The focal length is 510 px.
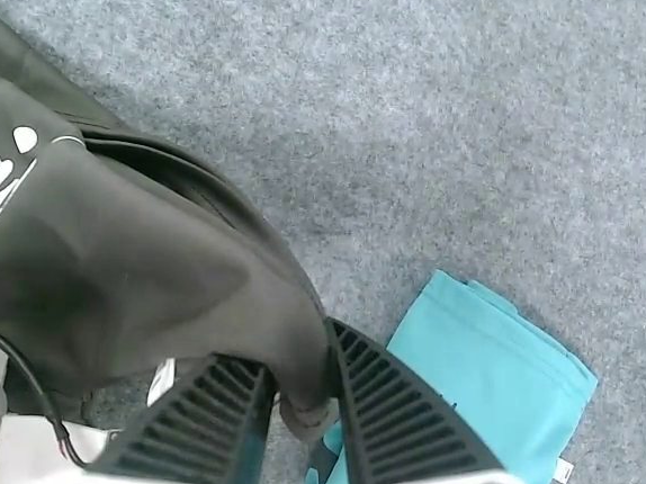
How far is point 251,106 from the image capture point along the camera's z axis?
292 millimetres

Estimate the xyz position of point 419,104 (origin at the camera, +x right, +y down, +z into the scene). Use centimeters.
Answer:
(6.0, -8.6, 31.6)

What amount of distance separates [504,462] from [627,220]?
19.1cm

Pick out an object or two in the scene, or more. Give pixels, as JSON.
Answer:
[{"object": "olive shirt", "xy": [110, 256]}]

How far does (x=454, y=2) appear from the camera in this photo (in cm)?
32.0

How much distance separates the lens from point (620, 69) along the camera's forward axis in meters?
0.350

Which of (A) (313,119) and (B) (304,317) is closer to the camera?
(B) (304,317)

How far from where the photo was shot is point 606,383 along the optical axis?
0.354m

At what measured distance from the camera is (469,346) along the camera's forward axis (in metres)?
0.300

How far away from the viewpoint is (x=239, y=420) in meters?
0.096

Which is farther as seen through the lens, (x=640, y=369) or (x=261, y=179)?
(x=640, y=369)

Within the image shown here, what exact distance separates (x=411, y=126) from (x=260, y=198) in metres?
0.104

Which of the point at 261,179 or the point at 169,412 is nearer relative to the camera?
the point at 169,412

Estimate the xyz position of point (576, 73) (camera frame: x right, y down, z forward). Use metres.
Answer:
(0.174, -0.115, 0.342)

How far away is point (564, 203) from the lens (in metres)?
0.343

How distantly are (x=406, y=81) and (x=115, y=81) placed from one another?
0.167m

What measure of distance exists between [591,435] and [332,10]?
0.334 m

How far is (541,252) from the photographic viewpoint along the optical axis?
34.0 cm
